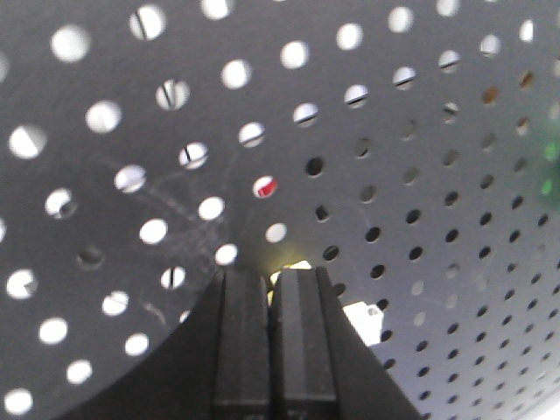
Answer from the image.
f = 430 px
Quick one: depth of the spot at pixel 19,57 (millimeters)? Leave out the unit.
88
What's the distance to the spot at pixel 537,52 from the camera position (millimeters)? Leave out the unit.
143
Which object, the spot at pixel 406,258 or the spot at pixel 214,351, has more distance to the camera?
spot at pixel 406,258
